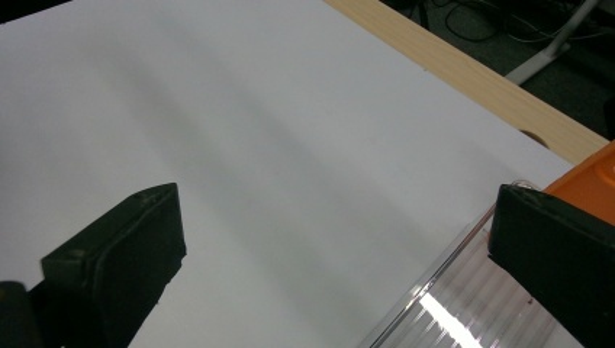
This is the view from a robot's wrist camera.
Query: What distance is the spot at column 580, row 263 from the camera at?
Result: Its depth is about 6.4 cm.
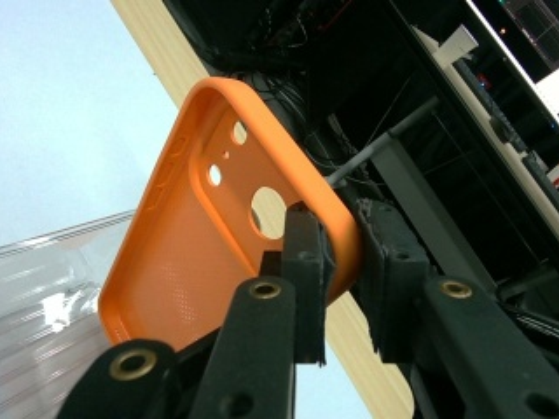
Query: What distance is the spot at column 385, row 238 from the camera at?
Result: Its depth is about 7.9 cm.
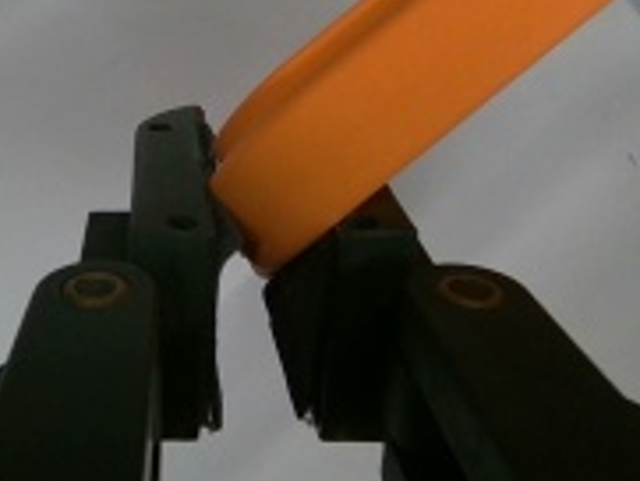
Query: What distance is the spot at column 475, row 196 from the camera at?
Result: Its depth is about 27.8 cm.
